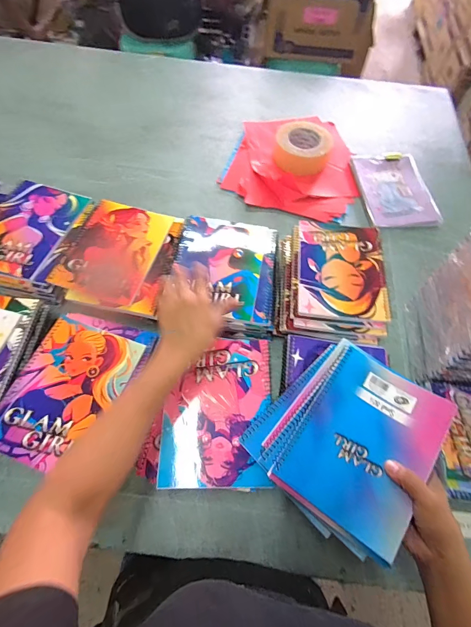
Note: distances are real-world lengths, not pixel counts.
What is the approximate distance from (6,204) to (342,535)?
0.77 meters

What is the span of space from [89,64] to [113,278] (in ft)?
2.90

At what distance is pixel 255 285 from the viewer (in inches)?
21.93

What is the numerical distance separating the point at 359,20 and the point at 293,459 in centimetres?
194.2

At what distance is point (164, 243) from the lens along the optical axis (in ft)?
1.97

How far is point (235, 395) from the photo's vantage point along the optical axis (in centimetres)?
47.2

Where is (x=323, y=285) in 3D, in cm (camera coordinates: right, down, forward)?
(14.8, -4.8, 56.5)

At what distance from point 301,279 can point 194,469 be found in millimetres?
335

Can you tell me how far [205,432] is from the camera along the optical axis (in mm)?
448

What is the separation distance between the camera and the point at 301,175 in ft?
2.60

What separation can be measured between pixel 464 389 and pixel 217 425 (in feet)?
1.26

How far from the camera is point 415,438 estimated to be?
404mm

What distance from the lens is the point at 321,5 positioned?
4.723 feet

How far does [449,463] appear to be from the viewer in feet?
1.51

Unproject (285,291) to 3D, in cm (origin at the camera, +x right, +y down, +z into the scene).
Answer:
(8.6, -3.8, 57.8)

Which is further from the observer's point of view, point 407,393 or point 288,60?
point 288,60

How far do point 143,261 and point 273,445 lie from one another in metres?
0.36

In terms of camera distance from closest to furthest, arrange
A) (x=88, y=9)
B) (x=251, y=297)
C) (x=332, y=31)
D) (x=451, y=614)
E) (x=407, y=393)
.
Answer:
(x=451, y=614) < (x=407, y=393) < (x=251, y=297) < (x=332, y=31) < (x=88, y=9)

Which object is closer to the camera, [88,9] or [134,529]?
[134,529]

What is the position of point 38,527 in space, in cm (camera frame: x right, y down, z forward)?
(-16.8, 18.3, 28.6)

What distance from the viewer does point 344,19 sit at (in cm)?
149.1

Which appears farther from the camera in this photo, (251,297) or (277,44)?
(277,44)

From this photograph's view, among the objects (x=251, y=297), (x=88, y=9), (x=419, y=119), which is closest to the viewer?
(x=251, y=297)
